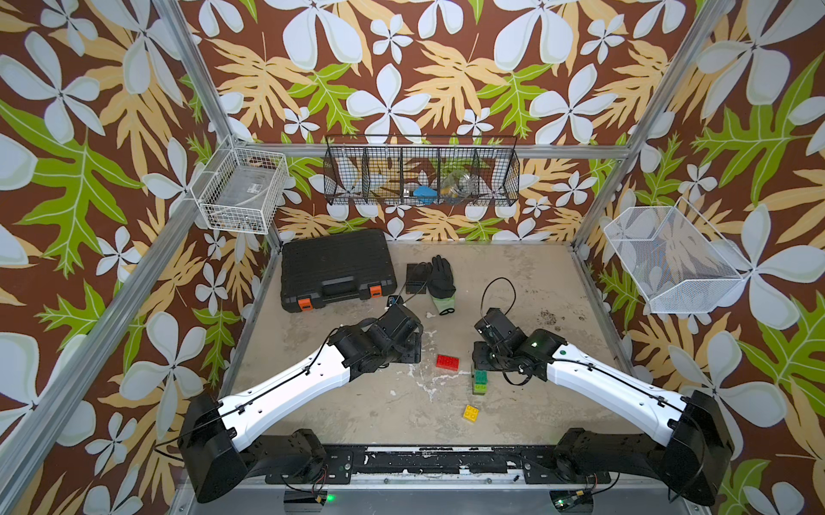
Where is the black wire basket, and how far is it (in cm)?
(373, 169), 98.7 cm
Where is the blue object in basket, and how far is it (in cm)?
(427, 195), 95.4 cm
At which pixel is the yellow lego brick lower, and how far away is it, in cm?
(472, 413), 81.9 cm
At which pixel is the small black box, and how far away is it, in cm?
(417, 278), 106.1 cm
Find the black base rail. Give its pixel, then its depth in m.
(528, 468), 0.752 m
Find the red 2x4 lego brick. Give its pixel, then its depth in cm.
(453, 364), 89.7 cm
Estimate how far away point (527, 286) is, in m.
1.109
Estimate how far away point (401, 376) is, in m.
0.897
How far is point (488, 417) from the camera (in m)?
0.830
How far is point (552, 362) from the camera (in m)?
0.534
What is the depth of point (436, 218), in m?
1.170
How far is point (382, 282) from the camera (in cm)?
101.5
